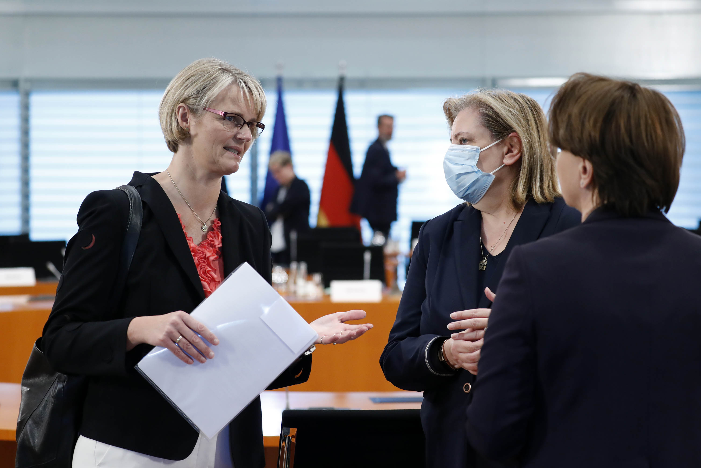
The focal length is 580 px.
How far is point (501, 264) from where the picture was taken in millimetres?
1506

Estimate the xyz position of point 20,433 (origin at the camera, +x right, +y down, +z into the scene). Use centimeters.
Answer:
(-78, 47, 138)

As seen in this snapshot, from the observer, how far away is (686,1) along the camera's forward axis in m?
8.27

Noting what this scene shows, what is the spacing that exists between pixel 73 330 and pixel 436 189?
801 cm

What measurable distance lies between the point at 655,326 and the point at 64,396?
1.25 m

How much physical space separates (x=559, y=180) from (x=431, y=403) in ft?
2.24

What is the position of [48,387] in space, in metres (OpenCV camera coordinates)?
(-0.71, 0.36, 1.38)

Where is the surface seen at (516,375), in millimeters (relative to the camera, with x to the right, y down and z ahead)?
(286, 244, 1003)

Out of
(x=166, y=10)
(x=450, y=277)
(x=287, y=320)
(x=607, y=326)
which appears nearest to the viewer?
(x=607, y=326)

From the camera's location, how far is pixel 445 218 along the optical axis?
1.69 metres

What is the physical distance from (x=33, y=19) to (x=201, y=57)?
8.07ft

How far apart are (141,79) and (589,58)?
22.0ft

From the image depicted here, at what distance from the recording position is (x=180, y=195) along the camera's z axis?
1.54 m

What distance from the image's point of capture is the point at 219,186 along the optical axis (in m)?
1.63

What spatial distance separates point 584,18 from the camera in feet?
28.5

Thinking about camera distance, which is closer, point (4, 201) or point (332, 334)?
point (332, 334)

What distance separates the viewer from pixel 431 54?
8.70 m

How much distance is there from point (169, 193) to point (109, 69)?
8.20m

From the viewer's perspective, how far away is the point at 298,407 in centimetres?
198

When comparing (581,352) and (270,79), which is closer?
(581,352)

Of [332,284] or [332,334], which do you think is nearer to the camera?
[332,334]

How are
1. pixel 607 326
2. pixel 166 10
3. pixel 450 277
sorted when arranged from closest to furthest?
pixel 607 326
pixel 450 277
pixel 166 10

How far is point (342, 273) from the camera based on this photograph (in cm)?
472
